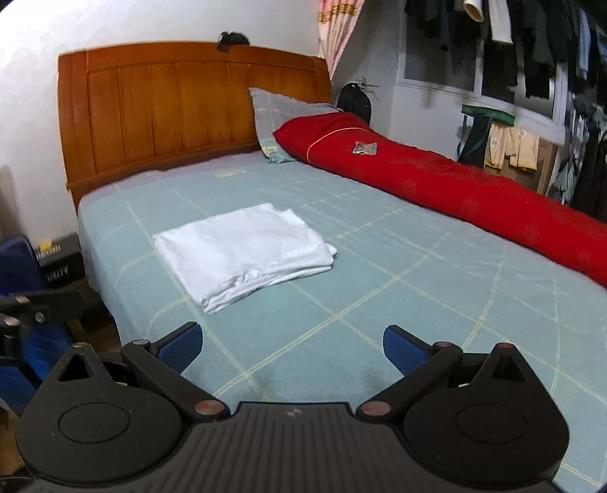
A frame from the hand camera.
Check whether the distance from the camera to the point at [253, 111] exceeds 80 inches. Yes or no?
No.
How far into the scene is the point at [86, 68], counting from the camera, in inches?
The point at [86, 68] is at a depth of 24.1 inches.
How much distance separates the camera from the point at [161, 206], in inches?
The camera is separated from the point at [161, 206] by 24.7 inches.
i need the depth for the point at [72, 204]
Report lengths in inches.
The point at [72, 204] appears at a camera distance of 33.5 inches.
